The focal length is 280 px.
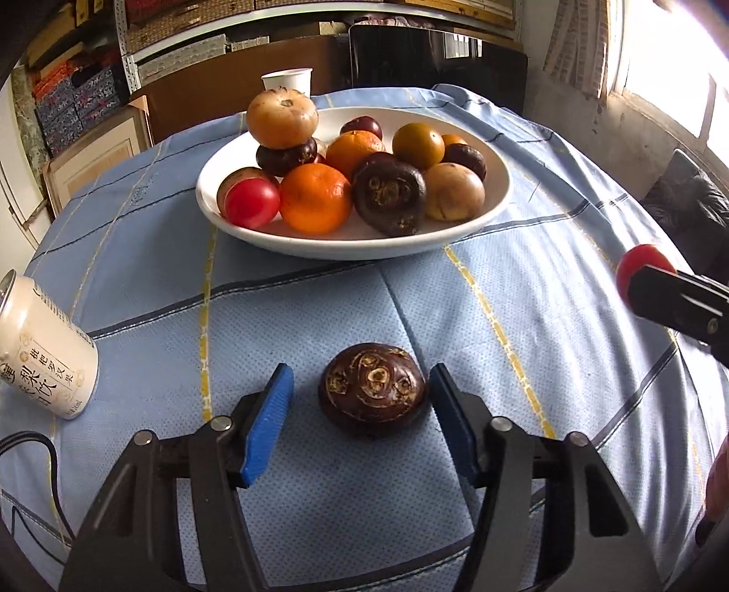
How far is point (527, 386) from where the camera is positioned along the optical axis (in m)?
0.121

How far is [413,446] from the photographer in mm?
108

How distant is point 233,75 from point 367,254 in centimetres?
118.7

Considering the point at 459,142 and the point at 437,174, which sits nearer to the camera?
the point at 437,174

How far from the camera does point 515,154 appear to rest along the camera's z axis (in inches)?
10.97

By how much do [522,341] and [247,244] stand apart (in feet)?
0.607

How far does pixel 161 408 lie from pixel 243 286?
88 mm

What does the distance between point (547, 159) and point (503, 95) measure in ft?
4.012

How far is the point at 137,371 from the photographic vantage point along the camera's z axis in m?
0.124

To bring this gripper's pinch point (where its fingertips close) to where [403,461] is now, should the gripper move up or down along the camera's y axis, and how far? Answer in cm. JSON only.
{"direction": "down", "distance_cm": 3.3}

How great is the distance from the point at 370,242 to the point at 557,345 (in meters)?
0.123

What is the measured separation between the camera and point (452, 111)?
38.2cm

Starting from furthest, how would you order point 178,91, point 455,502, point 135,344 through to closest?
point 178,91 > point 135,344 > point 455,502

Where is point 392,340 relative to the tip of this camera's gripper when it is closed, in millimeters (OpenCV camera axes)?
(16, -15, 8)

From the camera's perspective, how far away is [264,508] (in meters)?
0.090

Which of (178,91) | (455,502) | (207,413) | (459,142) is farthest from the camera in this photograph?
(178,91)

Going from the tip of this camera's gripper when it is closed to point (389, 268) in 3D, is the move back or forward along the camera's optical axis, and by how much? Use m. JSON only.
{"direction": "forward", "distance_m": 0.037}

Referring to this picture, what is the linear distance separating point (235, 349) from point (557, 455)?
14.7 centimetres

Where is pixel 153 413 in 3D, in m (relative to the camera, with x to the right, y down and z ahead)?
(-0.111, 0.061, 0.111)

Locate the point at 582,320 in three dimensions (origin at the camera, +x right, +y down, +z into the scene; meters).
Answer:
(0.147, 0.014, 0.143)

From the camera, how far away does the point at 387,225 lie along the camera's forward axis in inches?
6.14

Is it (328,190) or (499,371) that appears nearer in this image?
(499,371)

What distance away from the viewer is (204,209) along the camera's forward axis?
0.500 ft

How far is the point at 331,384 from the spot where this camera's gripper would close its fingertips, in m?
0.027

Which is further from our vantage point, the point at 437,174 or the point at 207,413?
the point at 437,174

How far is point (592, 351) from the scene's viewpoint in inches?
5.10

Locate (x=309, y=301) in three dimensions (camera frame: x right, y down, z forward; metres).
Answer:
(-0.028, 0.001, 0.153)
